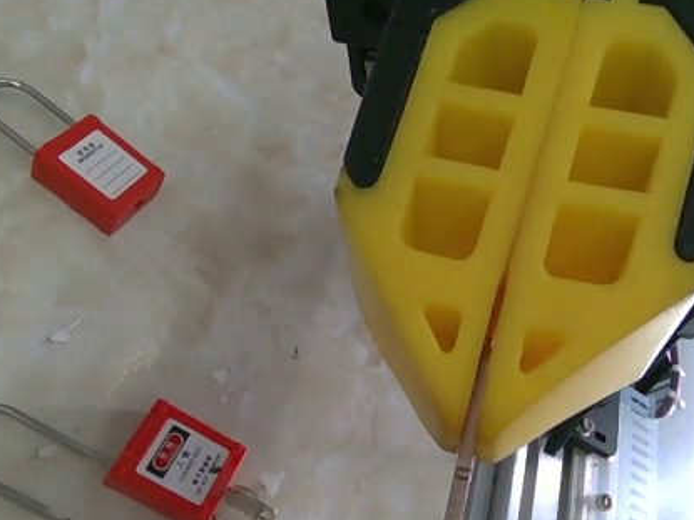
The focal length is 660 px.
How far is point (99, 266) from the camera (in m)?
0.312
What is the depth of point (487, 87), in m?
0.100
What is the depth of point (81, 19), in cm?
36.2
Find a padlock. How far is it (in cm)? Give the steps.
Pixel: (106, 181)
Edges: (37, 179), (88, 115)
Span in the image = sqrt((88 - 37)**2 + (179 - 115)**2) = 82 px
True span ~ 4.0 cm
Distance from the camera = focal length * true span / span in the image = 660 * 4.0 / 82 = 32.2 cm
